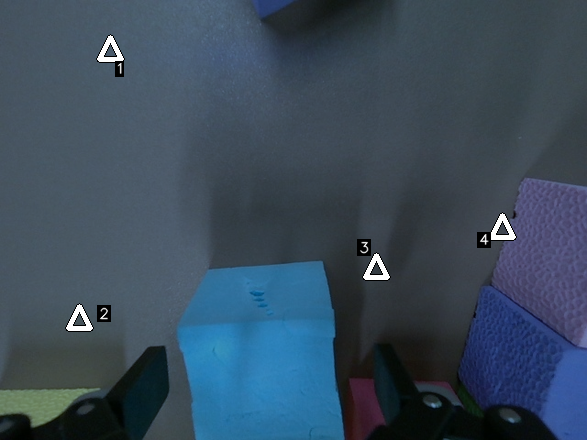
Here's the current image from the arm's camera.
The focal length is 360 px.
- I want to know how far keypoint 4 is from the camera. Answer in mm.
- Close to 186 millimeters.
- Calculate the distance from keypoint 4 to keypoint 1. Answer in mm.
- Straight line: 212 millimeters.
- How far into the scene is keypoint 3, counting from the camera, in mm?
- The depth is 189 millimeters.
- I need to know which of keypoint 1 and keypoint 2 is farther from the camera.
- That would be keypoint 2.
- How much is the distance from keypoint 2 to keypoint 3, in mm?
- Best guess: 165 millimeters.
